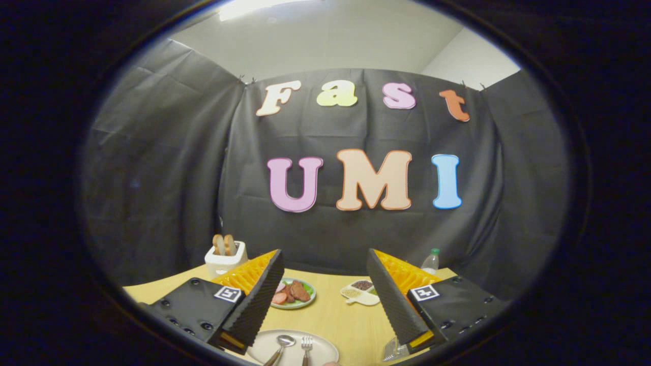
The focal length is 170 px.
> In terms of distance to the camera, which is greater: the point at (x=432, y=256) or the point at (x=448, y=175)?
the point at (x=448, y=175)
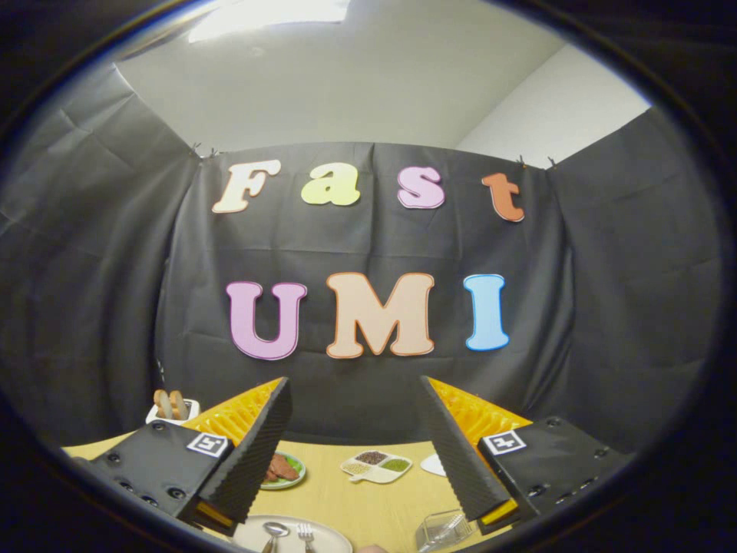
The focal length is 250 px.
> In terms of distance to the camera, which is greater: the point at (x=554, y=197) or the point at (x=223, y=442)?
the point at (x=554, y=197)
